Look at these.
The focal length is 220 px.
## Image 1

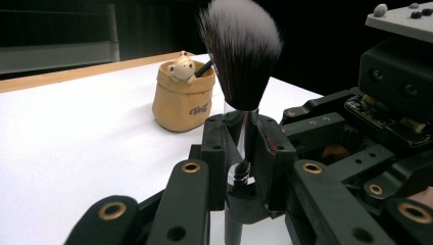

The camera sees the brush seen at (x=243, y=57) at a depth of 7.7 centimetres.
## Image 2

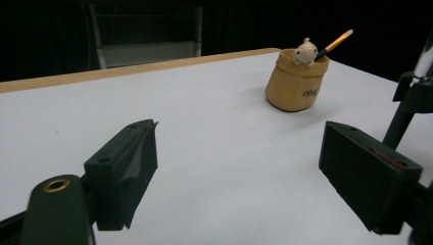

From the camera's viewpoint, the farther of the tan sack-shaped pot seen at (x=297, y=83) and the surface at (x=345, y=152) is the tan sack-shaped pot seen at (x=297, y=83).
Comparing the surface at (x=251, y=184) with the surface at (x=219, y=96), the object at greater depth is the surface at (x=219, y=96).
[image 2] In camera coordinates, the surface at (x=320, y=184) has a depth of 22.8 centimetres.
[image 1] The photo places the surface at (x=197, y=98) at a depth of 29.0 centimetres.
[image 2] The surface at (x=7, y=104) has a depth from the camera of 29.8 centimetres.
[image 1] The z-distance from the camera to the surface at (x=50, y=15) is 137.9 centimetres.
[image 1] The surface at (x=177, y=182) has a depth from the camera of 6.4 centimetres.
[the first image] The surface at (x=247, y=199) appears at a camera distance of 9.0 centimetres.
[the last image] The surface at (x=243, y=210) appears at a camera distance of 19.4 centimetres.
